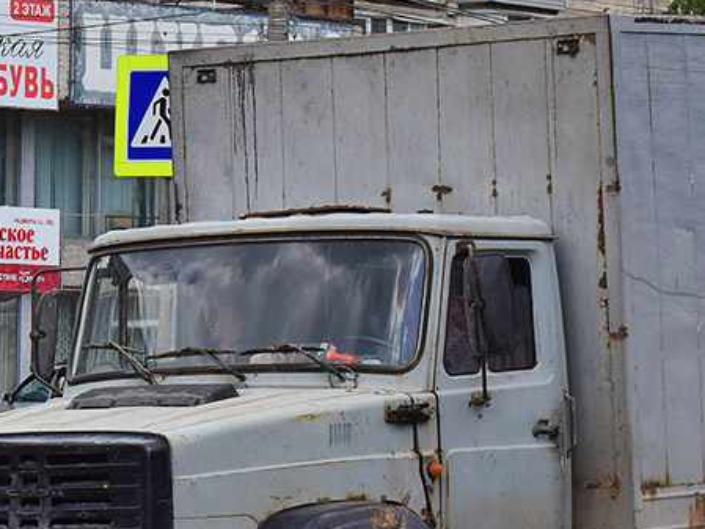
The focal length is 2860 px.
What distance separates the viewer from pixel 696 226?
42.2 feet

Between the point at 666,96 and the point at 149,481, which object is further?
the point at 666,96

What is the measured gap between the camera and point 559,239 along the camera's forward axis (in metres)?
12.6

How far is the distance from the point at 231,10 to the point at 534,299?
40.5 metres

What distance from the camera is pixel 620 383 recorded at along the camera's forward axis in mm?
12444

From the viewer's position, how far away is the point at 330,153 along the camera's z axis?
13401 mm

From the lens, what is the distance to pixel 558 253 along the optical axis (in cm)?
1260

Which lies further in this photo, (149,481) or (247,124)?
(247,124)

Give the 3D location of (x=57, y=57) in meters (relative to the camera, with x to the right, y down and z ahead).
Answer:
(-5.20, -3.65, 50.48)

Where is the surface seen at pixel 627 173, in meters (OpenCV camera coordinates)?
(1.20, -0.40, 12.56)

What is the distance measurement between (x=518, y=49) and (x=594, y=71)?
1.31 ft

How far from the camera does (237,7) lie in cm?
5274

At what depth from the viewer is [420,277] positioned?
12.0 m

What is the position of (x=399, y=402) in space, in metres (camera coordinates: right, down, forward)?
(0.19, 0.56, 11.68)

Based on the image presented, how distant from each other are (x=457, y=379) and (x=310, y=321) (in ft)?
2.18

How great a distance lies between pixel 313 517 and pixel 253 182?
2.97 metres

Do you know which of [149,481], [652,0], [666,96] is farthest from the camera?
[652,0]

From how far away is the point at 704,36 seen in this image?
13.1 m

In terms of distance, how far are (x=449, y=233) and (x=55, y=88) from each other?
39103 mm

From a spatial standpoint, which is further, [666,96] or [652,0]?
[652,0]

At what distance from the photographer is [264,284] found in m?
12.1

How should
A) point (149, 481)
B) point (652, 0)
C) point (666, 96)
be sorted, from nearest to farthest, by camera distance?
point (149, 481) → point (666, 96) → point (652, 0)

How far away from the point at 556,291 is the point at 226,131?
85.8 inches
